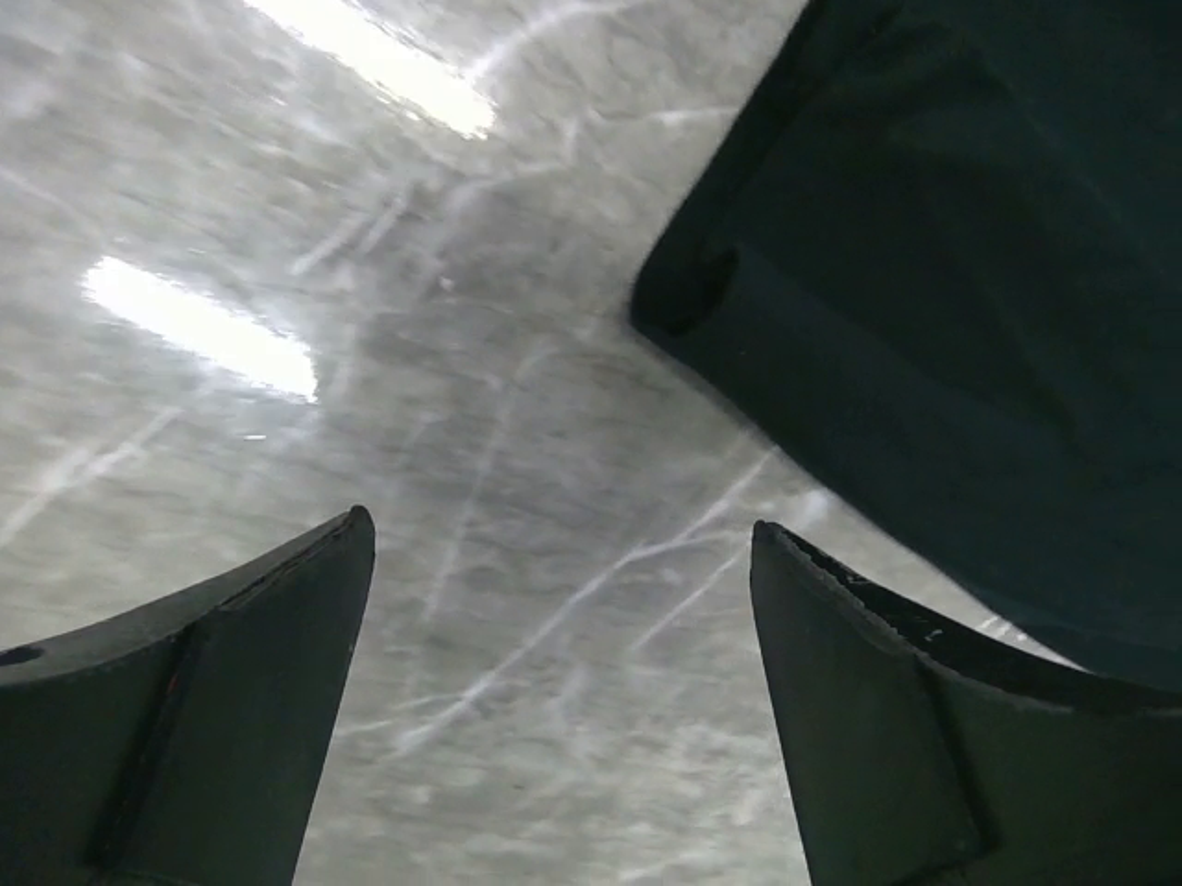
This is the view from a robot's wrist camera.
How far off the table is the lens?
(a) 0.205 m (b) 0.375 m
a
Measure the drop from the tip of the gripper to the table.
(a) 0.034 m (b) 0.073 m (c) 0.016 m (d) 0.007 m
b
